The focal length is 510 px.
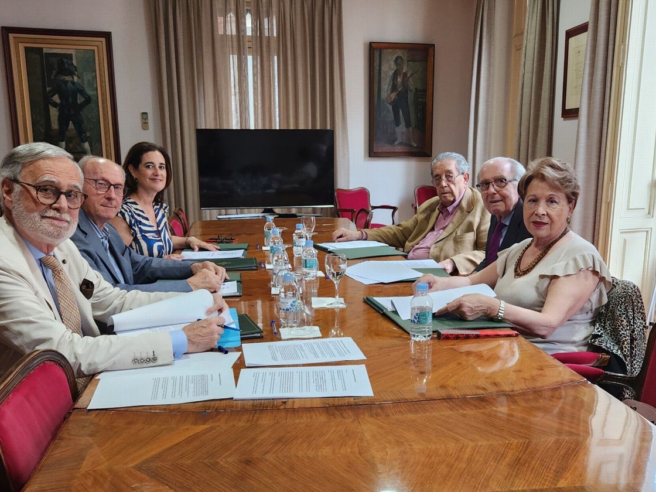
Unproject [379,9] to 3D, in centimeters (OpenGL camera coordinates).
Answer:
(60, 275, -592)

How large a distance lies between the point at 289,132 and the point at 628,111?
126 inches

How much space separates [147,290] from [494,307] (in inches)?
53.1

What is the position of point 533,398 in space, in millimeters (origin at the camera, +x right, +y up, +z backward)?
(453, -336, -1128)

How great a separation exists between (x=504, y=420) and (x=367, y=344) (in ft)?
1.59

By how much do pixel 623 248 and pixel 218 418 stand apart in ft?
12.7

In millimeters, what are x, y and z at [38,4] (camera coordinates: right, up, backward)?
(-2975, 2480, -5198)

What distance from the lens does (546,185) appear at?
1864 millimetres

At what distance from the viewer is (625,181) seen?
3.84 metres

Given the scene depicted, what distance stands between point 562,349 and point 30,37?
225 inches

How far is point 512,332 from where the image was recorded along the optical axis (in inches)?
59.9

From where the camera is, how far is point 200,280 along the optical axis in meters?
2.07

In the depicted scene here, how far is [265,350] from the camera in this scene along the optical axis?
139 cm

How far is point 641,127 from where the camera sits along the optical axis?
379 cm

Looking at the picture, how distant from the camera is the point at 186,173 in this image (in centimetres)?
567

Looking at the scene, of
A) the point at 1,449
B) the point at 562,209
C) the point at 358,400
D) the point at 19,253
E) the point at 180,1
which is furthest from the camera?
the point at 180,1

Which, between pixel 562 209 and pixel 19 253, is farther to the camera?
pixel 562 209

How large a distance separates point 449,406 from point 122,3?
572 centimetres

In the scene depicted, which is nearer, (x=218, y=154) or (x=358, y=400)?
(x=358, y=400)

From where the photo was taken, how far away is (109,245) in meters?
2.36

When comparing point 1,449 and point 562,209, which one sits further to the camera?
point 562,209

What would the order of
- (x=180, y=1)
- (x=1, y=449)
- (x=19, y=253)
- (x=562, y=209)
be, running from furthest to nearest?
(x=180, y=1)
(x=562, y=209)
(x=19, y=253)
(x=1, y=449)

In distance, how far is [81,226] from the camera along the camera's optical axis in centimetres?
203
